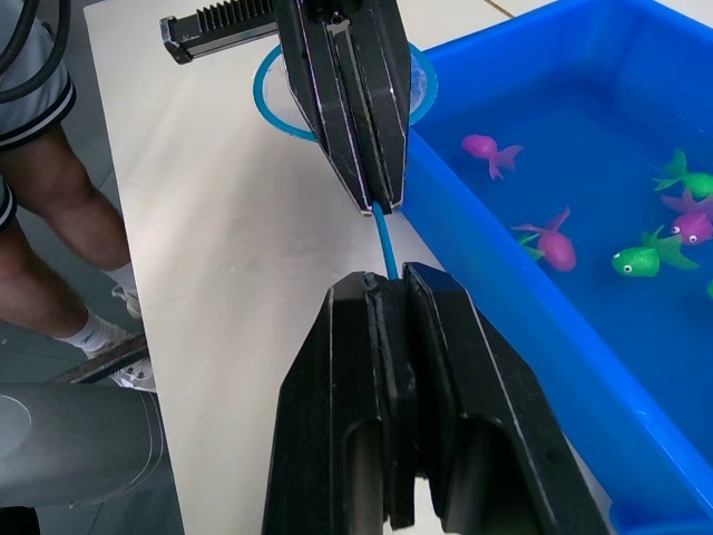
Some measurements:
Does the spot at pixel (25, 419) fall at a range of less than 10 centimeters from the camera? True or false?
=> False.
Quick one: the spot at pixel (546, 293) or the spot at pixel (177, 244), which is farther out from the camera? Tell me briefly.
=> Farther: the spot at pixel (177, 244)
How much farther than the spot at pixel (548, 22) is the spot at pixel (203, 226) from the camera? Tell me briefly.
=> Looks like 4.3 centimeters.
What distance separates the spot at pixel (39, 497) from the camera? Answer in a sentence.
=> Its depth is about 30.8 centimeters.
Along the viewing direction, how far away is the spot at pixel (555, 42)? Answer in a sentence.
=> It's about 28.2 centimeters away.
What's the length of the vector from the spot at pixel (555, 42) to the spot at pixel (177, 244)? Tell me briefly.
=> About 28.9 centimeters, straight-line.
